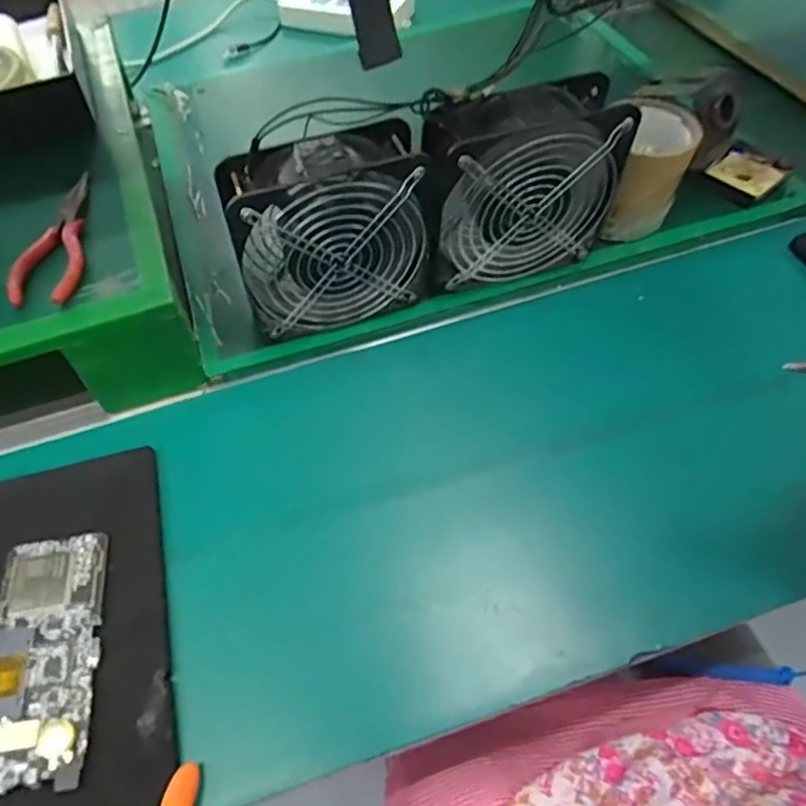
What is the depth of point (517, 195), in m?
0.46
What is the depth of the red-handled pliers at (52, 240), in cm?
47.7
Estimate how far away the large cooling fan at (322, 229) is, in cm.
48.3
